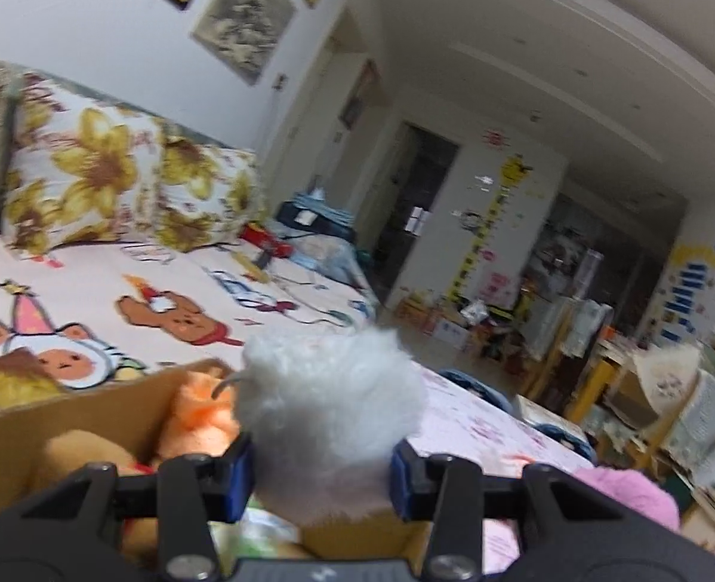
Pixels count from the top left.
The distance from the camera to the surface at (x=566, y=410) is 6.7 feet.
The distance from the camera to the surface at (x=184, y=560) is 0.2 feet.
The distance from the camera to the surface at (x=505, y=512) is 0.3 feet.
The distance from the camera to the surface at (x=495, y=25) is 7.4 feet.
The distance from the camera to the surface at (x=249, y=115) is 5.9 feet.
